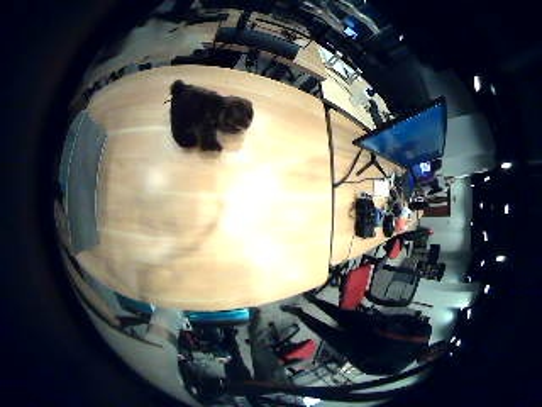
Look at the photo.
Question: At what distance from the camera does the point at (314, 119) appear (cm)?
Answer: 45.3 cm

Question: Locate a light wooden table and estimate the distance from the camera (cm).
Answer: (254, 212), 31.7 cm

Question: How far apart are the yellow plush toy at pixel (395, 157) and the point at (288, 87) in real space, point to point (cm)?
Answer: Not in view

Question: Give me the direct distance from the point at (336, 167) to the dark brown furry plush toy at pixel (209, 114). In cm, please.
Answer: 50.9 cm

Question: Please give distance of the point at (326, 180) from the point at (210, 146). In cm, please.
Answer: 37.0 cm

